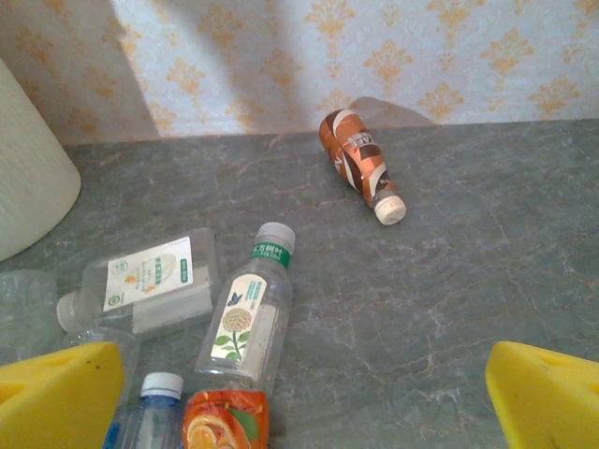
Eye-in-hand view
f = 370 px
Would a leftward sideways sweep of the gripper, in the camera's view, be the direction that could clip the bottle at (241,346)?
yes
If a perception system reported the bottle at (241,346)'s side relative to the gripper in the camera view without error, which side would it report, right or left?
left
